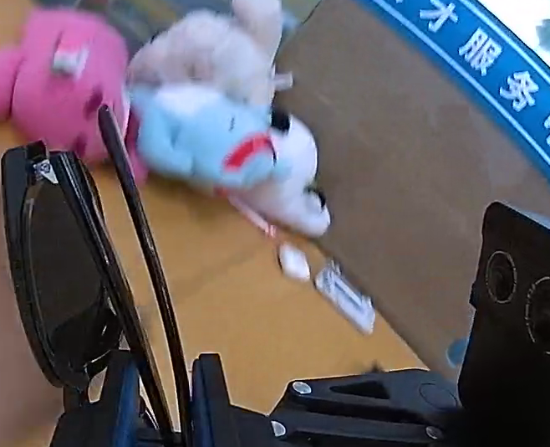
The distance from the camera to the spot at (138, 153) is 54.8 cm.
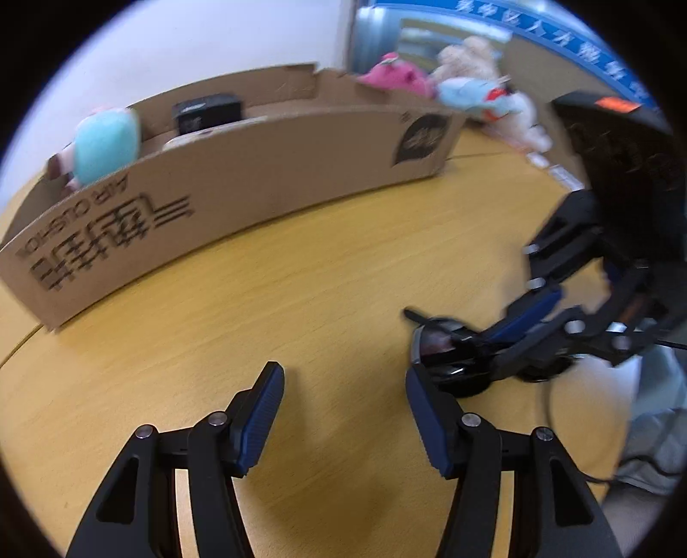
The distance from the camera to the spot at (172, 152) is 10.1 cm.
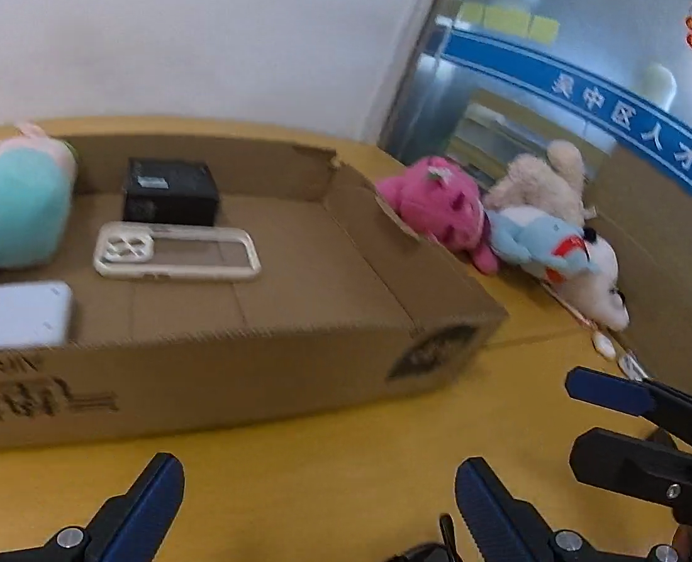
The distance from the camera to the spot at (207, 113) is 81.7 cm.
